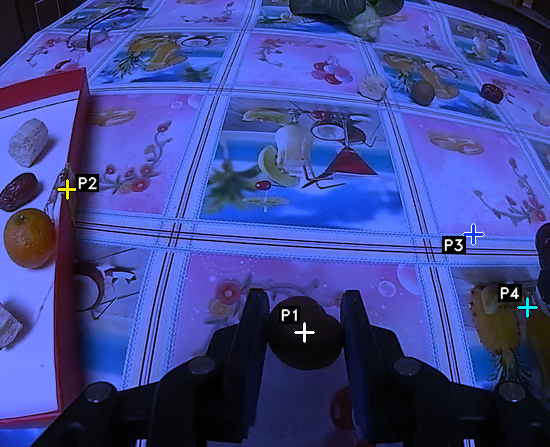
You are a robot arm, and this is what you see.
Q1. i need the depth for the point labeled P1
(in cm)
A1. Seen from the camera, the point labeled P1 lies at a depth of 10.4 centimeters.

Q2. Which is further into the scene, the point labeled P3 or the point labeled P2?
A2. Out of the point labeled P3 and the point labeled P2, the one further from the camera is the point labeled P3.

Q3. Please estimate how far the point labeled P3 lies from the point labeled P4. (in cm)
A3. From the point labeled P3 to the point labeled P4 it is 5.9 centimeters.

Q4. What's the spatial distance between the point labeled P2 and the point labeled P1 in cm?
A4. The direct distance between the point labeled P2 and the point labeled P1 works out to 14.3 centimeters.

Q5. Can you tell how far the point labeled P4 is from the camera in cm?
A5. In camera coordinates, the point labeled P4 has a depth of 16.5 centimeters.

